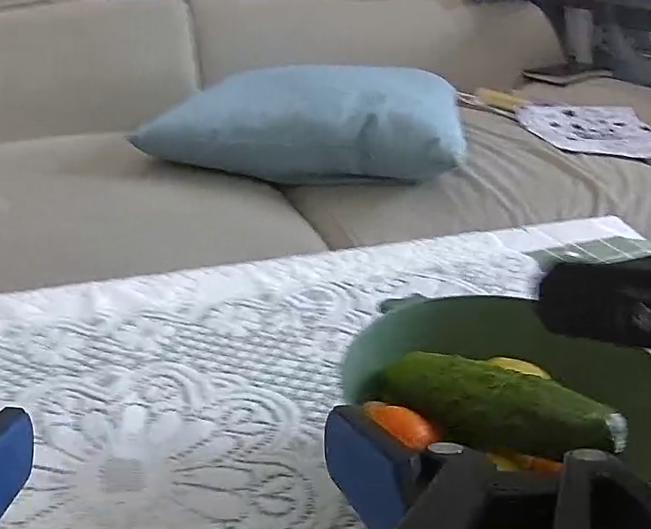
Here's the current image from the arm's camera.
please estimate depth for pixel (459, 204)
33.7 in
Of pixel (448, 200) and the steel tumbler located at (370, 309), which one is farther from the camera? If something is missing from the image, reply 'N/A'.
N/A
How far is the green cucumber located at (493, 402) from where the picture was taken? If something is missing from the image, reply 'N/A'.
12.7 in
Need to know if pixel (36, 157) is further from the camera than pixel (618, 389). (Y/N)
Y
